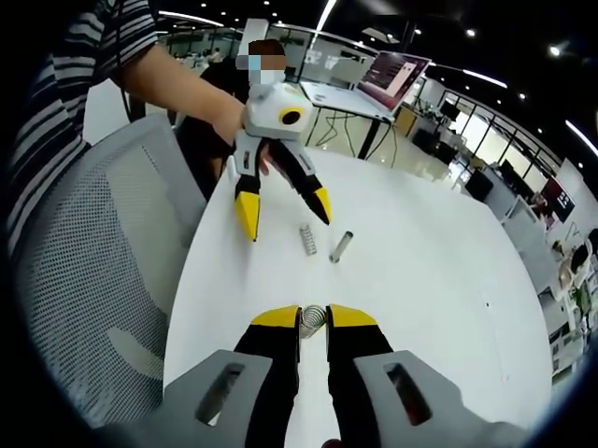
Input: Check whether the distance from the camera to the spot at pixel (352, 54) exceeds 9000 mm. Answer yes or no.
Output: no
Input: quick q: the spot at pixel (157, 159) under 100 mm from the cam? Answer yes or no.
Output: no
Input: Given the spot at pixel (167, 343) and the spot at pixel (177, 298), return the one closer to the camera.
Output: the spot at pixel (167, 343)
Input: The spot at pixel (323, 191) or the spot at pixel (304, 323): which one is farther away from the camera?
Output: the spot at pixel (323, 191)
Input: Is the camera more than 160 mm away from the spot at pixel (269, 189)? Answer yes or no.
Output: yes
